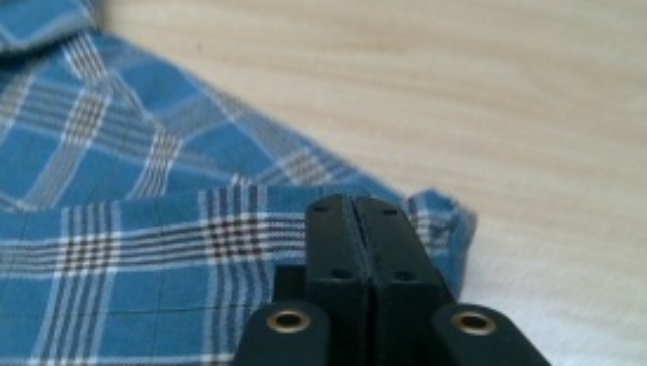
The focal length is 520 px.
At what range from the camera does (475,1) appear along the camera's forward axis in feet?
0.737

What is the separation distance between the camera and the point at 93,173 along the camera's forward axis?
172 millimetres

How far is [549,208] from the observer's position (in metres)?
0.161

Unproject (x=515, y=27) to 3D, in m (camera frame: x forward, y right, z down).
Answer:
(0.214, 0.078, -0.063)

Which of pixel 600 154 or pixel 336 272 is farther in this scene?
pixel 600 154

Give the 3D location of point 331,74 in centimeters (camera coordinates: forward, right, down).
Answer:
(19.8, 0.3, -4.1)

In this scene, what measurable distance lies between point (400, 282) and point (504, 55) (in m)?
0.156

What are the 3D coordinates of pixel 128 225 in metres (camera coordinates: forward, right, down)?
(0.145, -0.056, 0.012)

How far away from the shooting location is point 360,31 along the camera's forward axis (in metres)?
0.213

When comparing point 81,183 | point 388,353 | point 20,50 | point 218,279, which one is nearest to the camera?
point 388,353

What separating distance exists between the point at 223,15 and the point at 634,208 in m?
0.171

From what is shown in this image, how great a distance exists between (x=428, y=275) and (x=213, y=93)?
5.35 inches

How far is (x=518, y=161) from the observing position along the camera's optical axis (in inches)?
6.78

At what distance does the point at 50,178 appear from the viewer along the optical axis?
0.561ft

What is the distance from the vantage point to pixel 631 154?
174 millimetres

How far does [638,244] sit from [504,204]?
0.039m

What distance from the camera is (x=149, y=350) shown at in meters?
0.116

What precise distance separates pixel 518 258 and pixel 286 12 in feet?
0.453

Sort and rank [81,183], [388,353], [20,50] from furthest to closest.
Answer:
[20,50]
[81,183]
[388,353]

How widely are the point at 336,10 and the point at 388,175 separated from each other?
0.090 meters

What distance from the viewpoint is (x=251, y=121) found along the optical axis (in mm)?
182

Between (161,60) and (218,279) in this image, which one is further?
(161,60)

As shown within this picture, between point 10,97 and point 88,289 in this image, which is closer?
point 88,289
